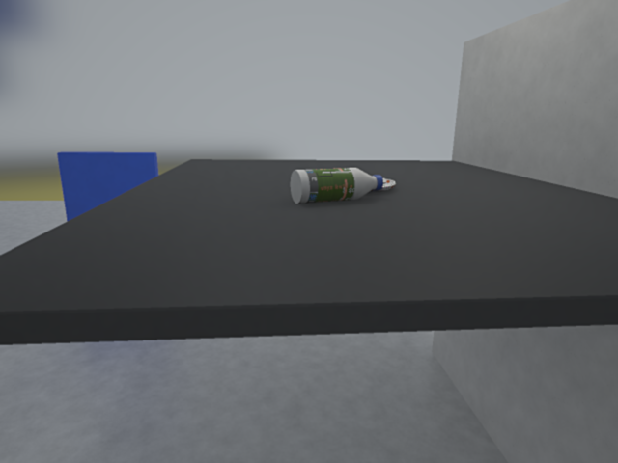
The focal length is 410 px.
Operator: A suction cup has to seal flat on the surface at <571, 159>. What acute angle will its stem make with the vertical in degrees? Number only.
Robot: 90
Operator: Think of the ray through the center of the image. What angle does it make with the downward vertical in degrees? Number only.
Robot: 75
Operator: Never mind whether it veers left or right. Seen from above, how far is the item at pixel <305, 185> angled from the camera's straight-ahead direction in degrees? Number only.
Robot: 68
